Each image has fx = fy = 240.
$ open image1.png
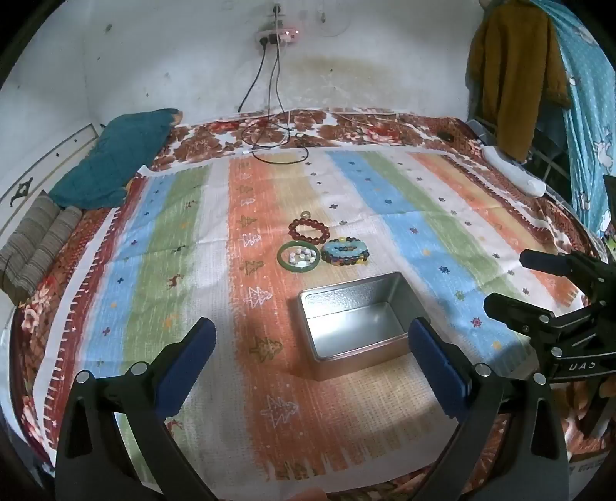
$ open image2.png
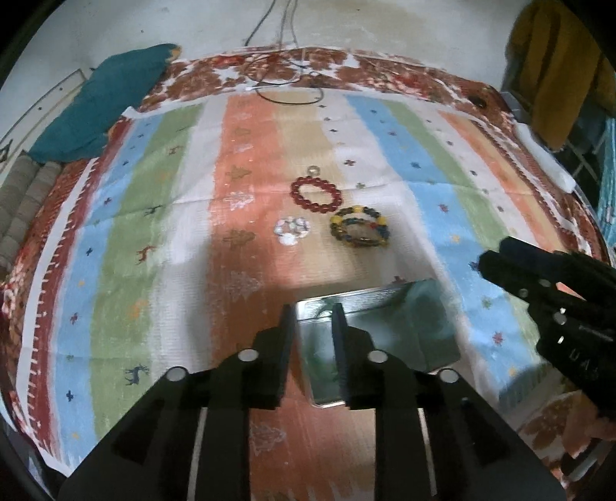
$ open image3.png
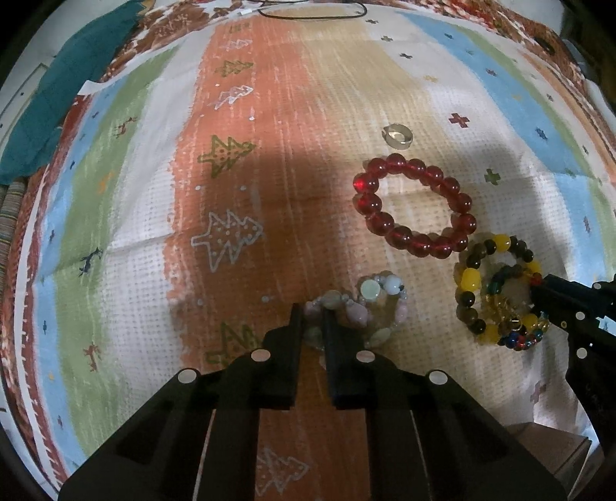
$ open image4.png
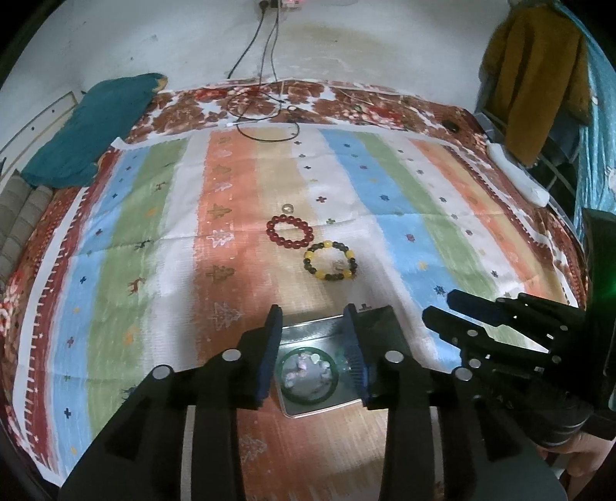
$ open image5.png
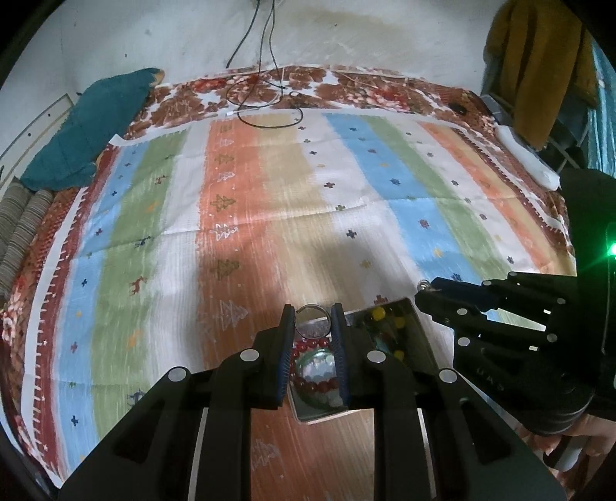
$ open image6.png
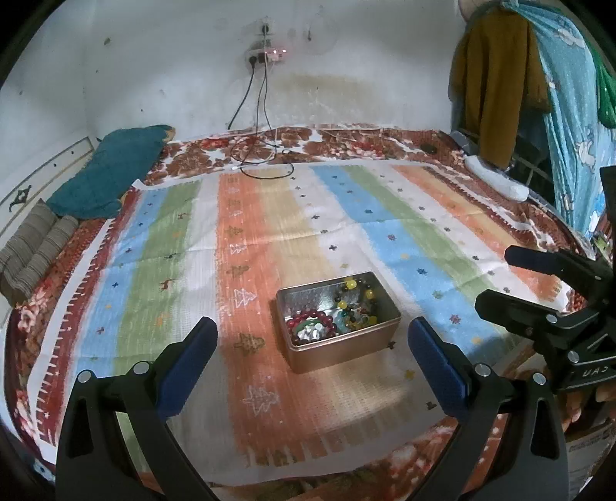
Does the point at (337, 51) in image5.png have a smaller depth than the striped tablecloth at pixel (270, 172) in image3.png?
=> nope
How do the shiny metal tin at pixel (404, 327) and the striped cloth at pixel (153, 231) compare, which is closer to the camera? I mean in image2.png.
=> shiny metal tin
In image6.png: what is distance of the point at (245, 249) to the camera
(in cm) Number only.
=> 45
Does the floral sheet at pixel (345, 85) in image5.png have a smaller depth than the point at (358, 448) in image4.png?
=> nope
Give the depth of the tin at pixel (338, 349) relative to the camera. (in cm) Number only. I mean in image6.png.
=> 26
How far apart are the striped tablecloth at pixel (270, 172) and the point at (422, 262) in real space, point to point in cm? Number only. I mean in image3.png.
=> 11
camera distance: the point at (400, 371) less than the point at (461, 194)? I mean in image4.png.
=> yep
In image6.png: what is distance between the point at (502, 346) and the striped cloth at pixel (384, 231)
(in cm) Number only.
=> 35
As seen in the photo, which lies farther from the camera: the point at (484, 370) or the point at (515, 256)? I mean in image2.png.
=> point at (484, 370)
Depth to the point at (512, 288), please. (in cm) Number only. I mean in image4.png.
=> 38
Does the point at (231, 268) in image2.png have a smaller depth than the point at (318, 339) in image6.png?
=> yep
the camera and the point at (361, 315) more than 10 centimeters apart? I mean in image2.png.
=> yep
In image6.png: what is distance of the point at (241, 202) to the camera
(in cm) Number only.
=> 60
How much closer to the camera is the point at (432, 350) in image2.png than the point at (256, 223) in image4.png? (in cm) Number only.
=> 17
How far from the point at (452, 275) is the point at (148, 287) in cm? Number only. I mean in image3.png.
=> 18
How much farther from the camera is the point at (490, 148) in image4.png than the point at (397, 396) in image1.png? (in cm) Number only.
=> 58
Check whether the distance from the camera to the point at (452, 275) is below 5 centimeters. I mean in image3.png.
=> nope
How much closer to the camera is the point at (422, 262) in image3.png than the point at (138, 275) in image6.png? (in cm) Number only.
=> 26
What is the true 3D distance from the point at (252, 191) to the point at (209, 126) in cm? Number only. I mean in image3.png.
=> 8
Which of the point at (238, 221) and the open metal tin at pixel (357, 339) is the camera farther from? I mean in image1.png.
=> point at (238, 221)
